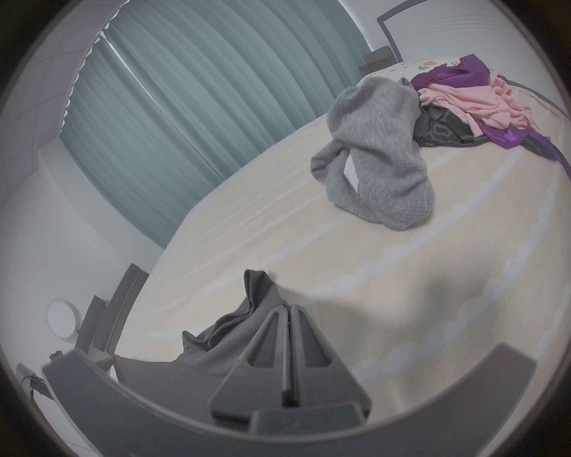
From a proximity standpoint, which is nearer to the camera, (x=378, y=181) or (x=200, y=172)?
(x=378, y=181)

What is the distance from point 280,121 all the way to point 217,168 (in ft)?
2.293

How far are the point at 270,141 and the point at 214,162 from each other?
553 millimetres

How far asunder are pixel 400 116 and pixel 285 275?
224 millimetres

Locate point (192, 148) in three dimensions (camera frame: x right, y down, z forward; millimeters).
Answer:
(-846, -729, 1172)

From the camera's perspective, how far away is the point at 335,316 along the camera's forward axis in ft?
0.390

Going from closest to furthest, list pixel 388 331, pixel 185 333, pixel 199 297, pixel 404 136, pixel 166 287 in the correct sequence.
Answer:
pixel 388 331 → pixel 404 136 → pixel 185 333 → pixel 199 297 → pixel 166 287

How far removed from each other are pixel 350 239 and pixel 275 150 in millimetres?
748

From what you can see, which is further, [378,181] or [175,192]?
[175,192]

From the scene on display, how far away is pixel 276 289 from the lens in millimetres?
171

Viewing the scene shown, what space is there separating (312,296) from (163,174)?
1865 millimetres

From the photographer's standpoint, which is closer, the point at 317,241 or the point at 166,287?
the point at 317,241

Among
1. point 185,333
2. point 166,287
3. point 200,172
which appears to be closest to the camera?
point 185,333

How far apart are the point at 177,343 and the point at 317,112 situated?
150.5cm

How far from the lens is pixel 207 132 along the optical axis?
3.603 feet

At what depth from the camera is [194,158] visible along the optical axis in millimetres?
1231

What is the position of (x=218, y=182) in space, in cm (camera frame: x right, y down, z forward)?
(-64.8, -45.0, 139.3)

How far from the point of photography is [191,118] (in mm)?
999

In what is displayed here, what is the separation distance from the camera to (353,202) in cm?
16.3

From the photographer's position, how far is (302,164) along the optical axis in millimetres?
395

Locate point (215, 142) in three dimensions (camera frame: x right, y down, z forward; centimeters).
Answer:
(-60.4, -74.5, 115.6)

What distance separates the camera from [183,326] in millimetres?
226

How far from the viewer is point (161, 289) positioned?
43.0cm
